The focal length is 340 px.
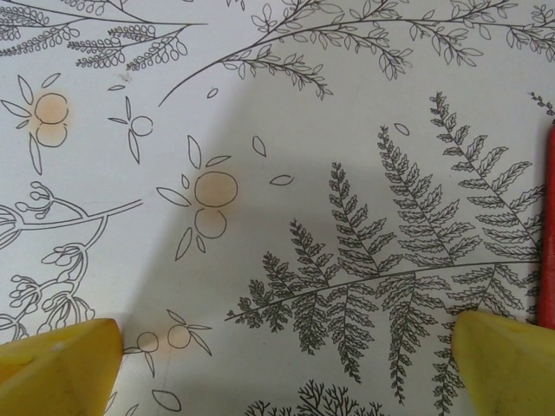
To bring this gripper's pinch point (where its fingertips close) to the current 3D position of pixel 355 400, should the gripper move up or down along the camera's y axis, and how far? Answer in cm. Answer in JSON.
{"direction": "down", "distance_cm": 1.9}

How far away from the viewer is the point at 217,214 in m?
0.10

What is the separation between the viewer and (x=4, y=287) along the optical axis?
3.88 inches

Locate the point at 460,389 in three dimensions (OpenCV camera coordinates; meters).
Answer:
(0.050, 0.050, 0.093)

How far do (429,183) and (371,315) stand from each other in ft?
0.14

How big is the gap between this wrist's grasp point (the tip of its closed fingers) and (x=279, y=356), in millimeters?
8

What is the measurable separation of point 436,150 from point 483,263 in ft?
0.12

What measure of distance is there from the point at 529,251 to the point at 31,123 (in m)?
0.15

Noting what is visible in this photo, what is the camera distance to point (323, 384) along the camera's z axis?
9.4 centimetres

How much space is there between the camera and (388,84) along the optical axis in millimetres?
102

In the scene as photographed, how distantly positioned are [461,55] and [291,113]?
55mm

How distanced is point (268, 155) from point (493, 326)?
73 millimetres

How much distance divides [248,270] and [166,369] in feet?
0.12

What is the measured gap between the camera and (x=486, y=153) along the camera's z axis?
99mm

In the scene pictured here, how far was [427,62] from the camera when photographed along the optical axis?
0.10 m

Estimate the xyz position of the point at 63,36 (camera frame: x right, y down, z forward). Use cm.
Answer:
(-6.9, -5.5, 10.7)

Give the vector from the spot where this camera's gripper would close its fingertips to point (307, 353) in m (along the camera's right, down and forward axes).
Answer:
(0.006, 0.006, 0.001)

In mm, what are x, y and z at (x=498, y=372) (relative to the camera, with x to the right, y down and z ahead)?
(49, 37, 75)

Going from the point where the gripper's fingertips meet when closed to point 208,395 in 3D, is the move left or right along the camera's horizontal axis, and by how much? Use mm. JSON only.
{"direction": "left", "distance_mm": 22}

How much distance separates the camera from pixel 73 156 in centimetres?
10.2

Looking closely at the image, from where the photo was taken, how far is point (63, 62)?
0.11 meters

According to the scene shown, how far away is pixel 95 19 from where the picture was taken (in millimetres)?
107
